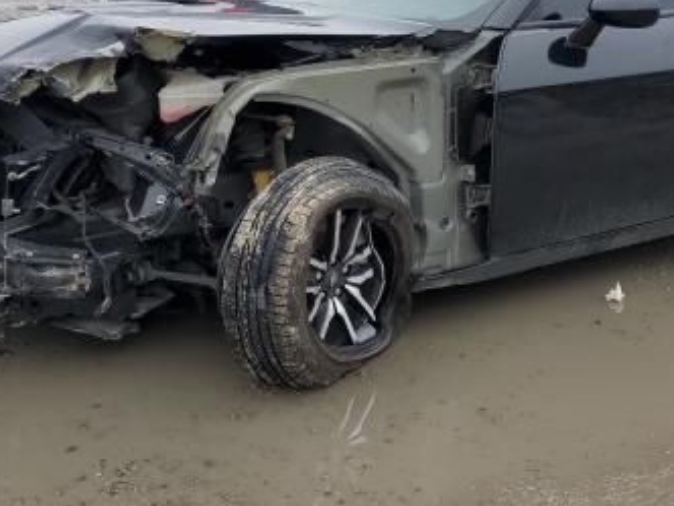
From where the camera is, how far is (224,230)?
371 centimetres

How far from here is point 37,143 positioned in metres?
3.56

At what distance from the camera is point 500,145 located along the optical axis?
12.4 feet

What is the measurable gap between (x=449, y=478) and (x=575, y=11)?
1.83 m

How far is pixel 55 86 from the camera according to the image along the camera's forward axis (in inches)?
129

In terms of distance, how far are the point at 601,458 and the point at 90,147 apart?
182 cm

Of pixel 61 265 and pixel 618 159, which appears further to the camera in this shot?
pixel 618 159

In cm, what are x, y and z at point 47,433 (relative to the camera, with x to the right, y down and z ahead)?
(-86, 53, 343)

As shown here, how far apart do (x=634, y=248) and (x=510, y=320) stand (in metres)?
1.04

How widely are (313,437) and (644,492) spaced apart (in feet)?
3.17

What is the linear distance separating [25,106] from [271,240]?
3.11 ft

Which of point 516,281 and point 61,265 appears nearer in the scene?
point 61,265

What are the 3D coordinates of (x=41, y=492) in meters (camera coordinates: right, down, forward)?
(-0.79, 0.64, 3.12)

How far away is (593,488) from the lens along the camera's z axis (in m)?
3.08

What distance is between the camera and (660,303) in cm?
436

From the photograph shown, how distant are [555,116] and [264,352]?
133 cm

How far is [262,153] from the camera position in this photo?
3706mm

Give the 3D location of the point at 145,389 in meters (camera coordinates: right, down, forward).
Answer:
(-0.62, 0.44, 3.70)

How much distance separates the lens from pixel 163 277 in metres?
3.58

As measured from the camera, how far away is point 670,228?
442 centimetres

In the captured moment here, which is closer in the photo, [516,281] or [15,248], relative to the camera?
[15,248]
